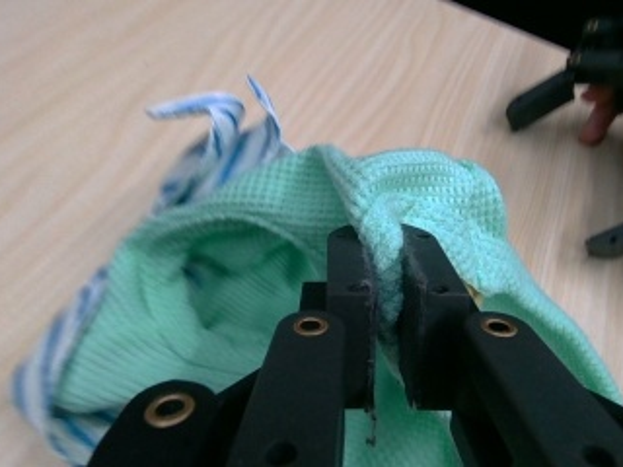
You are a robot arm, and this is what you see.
Give me the depth of the spot at pixel (559,164).
(1) 164 mm (2) 250 mm
2
I want to know how far the spot at pixel (65,121) is from the spot at pixel (135,61).
(1) 59 mm (2) 29 mm (3) 246 mm (4) 121 mm
1
The spot at pixel (135,61) or the spot at pixel (127,216): which one is farther away from the camera?
(1) the spot at pixel (135,61) (2) the spot at pixel (127,216)
1
depth from camera for the spot at pixel (183,316)
(1) 40 mm (2) 146 mm (3) 76 mm
2
Please report the distance between the lens and the spot at pixel (65,121).
(1) 99 mm (2) 147 mm (3) 220 mm
3
From where this photo was taken, how far away is the spot at pixel (205,82)?
(1) 120 mm (2) 251 mm
2
